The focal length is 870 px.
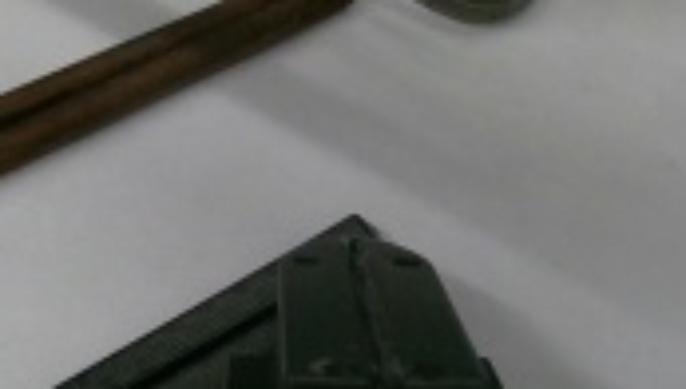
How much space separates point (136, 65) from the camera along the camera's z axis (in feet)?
0.42

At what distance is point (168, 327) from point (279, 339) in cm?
3.8

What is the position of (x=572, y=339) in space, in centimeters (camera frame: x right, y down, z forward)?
(3.0, 1.9, 11.6)

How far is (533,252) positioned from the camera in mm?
121

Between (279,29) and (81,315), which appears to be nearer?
(81,315)

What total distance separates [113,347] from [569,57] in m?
0.08

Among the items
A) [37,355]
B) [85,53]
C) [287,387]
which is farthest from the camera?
[85,53]

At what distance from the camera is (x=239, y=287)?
0.12 metres

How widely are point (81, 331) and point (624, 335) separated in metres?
0.07

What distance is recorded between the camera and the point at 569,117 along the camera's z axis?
0.13 meters

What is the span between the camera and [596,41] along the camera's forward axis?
13.7 cm

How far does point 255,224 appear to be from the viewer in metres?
0.12

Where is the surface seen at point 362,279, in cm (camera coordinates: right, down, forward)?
(0.2, 0.9, 8.8)

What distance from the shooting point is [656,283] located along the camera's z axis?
0.12m

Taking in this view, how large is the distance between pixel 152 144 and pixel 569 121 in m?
0.06

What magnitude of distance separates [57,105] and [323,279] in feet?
0.19

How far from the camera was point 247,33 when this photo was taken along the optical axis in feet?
0.43

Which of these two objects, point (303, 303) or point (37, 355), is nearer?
point (303, 303)

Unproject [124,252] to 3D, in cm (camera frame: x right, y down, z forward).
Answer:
(-3.0, 0.8, 11.6)

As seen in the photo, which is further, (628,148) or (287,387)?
(628,148)

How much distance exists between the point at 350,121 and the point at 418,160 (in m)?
0.01

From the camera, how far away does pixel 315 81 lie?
0.428 ft

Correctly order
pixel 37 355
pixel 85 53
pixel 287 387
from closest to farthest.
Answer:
pixel 287 387
pixel 37 355
pixel 85 53
